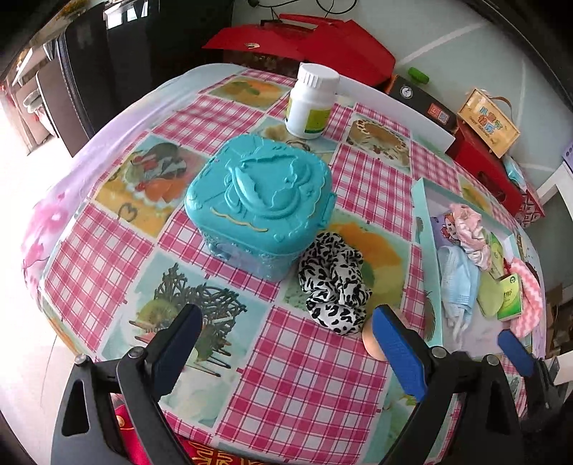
- I'd like to know which is nearer the camera: the point at (306, 355) or the point at (224, 107).
- The point at (306, 355).
- Would you say the point at (205, 161) lies more than 10 centimeters from where the camera is?
- Yes.
- Which is further into the scene, the point at (436, 340) or the point at (418, 279)?
- The point at (418, 279).
- The point at (250, 394) is how far from the camera? A rough figure will do.
- 14 centimeters.
- Please tell me the depth of the point at (120, 297) as seen from the camera. A rough figure will do.
- 15 centimeters.
- How much is the distance from the point at (205, 161) to the point at (306, 355)? A rough figure will do.
- 23 centimeters.
- I need the actual distance from the point at (418, 279) to the point at (250, 394), not the on-screen one. A rough figure will do.
- 20 centimeters.
- Distance between the point at (120, 297) and the point at (436, 340) please
A rough figure will do.
- 29 centimeters.
